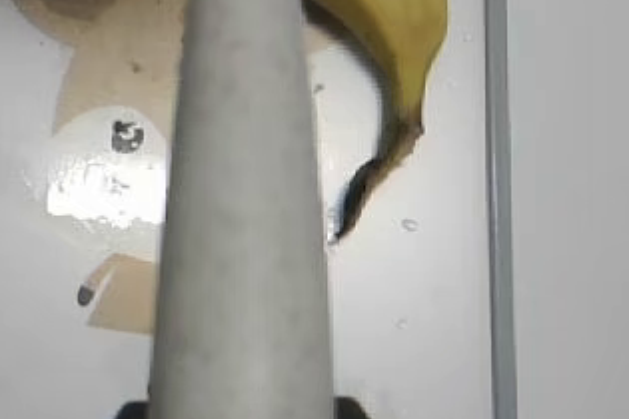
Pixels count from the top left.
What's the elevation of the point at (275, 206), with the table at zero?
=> 22.8 centimetres
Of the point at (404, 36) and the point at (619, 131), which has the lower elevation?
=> the point at (619, 131)
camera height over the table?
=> 32.9 centimetres
